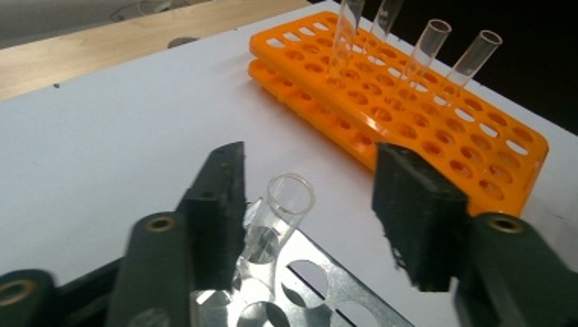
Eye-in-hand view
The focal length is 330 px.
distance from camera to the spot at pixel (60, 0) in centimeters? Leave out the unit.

155

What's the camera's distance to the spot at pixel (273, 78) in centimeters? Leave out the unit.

30

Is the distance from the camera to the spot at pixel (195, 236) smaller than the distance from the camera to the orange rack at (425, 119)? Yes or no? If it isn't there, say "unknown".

Yes

